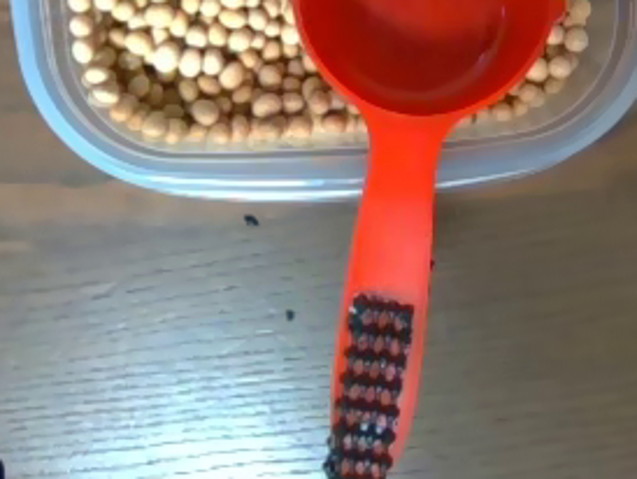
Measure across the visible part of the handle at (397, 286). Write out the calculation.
Actual size ≈ 2.1 cm
Opposite edges: (346, 280), (429, 290)
Apparent size = sqrt((429 - 346)^2 + (290 - 280)^2) = 84 px
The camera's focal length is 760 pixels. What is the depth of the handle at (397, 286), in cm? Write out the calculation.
Distance = focal length * actual size / apparent size = 760 * 2.1 / 84 = 19.0 cm
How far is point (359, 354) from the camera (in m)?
0.19
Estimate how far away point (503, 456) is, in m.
0.27
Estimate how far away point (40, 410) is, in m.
0.27
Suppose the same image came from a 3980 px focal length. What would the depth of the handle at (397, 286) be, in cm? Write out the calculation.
Distance = focal length * actual size / apparent size = 3980 * 2.1 / 84 = 99.5 cm
